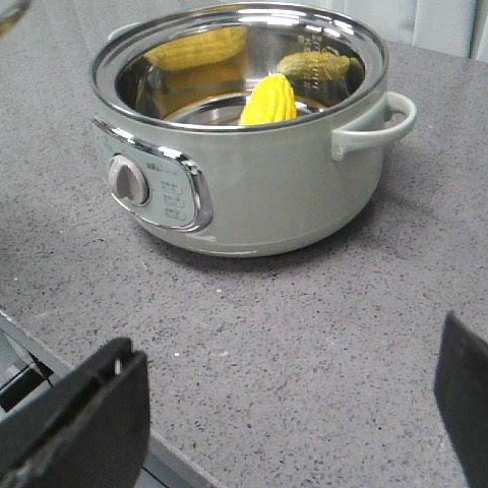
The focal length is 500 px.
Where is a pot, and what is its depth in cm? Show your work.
Location: (220, 187)
Edges: (97, 141), (415, 116)
Apparent size = √((415 - 97)² + (141 - 116)²) = 319 px
Physical size ≈ 23.4 cm
Distance from the camera = focal length × physical size / apparent size = 500 × 23.4 / 319 = 36.7 cm
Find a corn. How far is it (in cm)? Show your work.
Location: (211, 46)
Edges: (150, 60), (245, 38)
Apparent size = √((245 - 150)² + (60 - 38)²) = 98 px
Physical size ≈ 9.8 cm
Distance from the camera = focal length × physical size / apparent size = 500 × 9.8 / 98 = 50.0 cm
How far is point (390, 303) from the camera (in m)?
0.384
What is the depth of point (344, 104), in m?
0.342
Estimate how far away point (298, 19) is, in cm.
48.0
